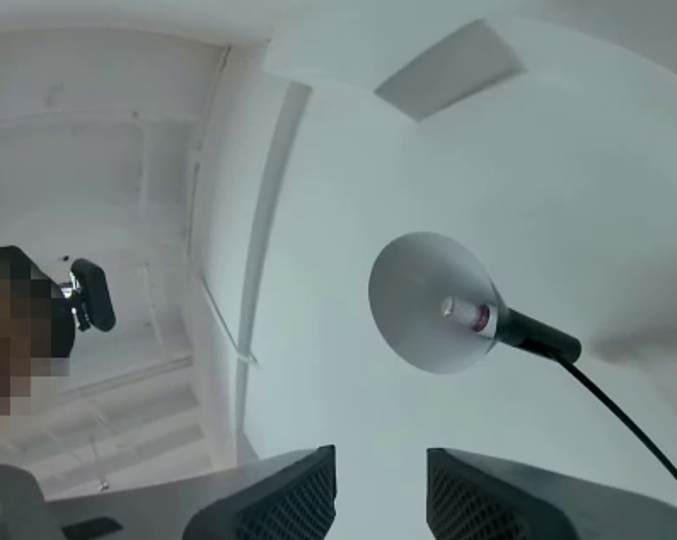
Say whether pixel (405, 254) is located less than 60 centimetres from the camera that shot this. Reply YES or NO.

YES

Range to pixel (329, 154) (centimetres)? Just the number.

68.9

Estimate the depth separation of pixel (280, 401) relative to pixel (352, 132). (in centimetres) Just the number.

44.8

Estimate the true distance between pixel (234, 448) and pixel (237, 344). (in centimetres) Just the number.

130.2

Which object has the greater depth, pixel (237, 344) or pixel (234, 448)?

pixel (234, 448)

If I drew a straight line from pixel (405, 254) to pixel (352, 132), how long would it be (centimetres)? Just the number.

49.3

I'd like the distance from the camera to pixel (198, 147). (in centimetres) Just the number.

139.7

